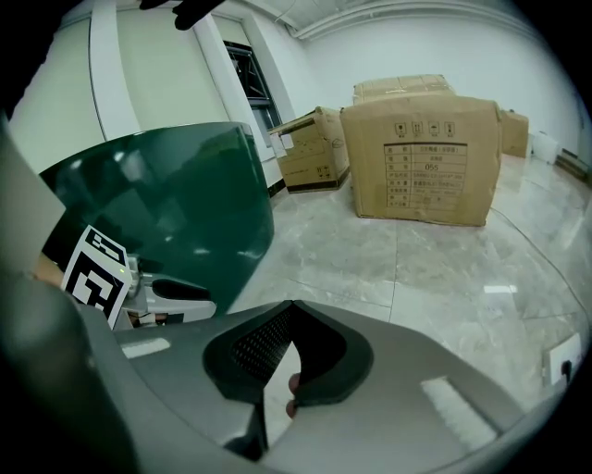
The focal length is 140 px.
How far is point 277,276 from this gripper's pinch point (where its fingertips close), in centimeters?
39.7

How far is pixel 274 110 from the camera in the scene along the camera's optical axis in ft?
4.717

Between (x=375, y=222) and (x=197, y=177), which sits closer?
(x=197, y=177)

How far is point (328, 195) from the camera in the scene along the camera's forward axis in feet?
2.895

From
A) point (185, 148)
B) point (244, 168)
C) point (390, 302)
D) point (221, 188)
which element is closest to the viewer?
point (185, 148)

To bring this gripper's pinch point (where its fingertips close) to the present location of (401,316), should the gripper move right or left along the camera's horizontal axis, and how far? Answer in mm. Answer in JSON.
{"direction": "right", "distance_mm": 260}

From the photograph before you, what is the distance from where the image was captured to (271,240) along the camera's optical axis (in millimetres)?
648

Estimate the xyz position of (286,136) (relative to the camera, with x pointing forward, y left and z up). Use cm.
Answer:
(82.3, 4.3, 64.7)

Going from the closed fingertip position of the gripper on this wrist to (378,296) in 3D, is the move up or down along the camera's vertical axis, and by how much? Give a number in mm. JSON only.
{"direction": "down", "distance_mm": 109}

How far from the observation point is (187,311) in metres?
0.132

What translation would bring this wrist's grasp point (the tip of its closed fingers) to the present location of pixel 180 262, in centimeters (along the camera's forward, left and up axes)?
(16.9, 25.6, -1.5)

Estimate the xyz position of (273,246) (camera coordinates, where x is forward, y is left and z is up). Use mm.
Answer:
(635, 89, -60)

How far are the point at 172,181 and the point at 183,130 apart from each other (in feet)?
0.409

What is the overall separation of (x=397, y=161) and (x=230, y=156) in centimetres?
52.6

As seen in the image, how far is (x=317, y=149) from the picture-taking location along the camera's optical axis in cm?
78.9

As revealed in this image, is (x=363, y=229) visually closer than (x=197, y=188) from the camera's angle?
No

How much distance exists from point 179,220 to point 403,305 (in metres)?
0.562

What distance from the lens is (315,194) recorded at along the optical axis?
0.967m

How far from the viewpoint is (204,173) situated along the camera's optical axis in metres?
0.307

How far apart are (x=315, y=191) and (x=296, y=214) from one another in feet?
1.045

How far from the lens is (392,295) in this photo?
29.5 centimetres

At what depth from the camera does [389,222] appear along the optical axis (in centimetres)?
49.8

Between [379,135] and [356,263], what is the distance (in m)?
0.411

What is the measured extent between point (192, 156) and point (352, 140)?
0.477 metres

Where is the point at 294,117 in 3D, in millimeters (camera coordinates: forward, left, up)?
(1412, -23, 1416)

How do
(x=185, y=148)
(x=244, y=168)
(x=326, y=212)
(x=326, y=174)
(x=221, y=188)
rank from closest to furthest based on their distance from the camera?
1. (x=185, y=148)
2. (x=221, y=188)
3. (x=244, y=168)
4. (x=326, y=212)
5. (x=326, y=174)

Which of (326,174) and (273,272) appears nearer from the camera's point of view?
(273,272)
